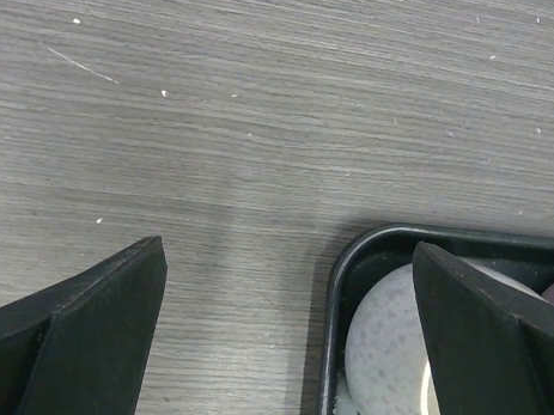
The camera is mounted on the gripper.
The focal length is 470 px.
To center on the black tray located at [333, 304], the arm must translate right.
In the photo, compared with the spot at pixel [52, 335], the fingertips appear higher.
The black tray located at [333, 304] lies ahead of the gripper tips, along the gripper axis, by 2.4cm.
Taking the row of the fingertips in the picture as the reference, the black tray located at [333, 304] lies below it.
